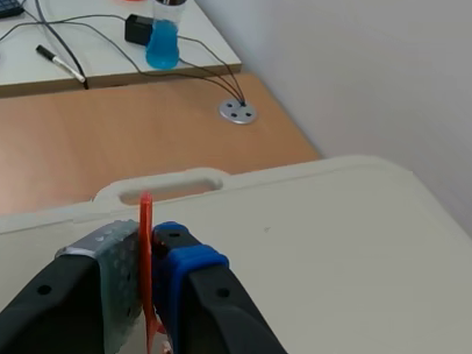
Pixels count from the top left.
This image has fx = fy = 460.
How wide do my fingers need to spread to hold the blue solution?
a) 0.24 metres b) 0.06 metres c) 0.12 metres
b)

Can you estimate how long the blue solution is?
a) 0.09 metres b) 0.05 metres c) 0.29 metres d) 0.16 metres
a)

